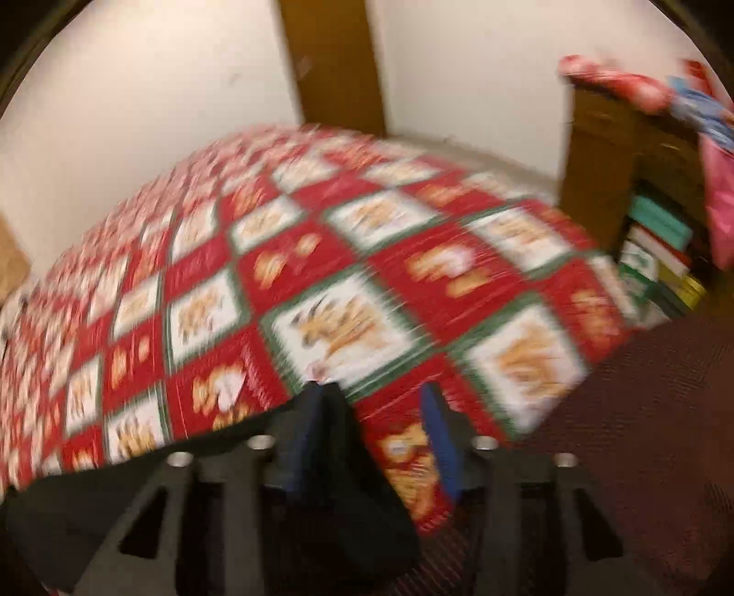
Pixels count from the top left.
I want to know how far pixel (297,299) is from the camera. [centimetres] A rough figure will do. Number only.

22

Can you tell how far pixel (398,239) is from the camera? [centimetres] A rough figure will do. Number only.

25

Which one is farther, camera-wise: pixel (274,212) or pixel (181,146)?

pixel (181,146)

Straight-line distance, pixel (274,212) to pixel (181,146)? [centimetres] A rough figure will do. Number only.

207

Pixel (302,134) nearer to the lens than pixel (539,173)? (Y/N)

Y

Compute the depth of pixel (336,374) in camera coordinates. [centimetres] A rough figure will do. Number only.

18

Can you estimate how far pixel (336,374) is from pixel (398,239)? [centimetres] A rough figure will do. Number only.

13

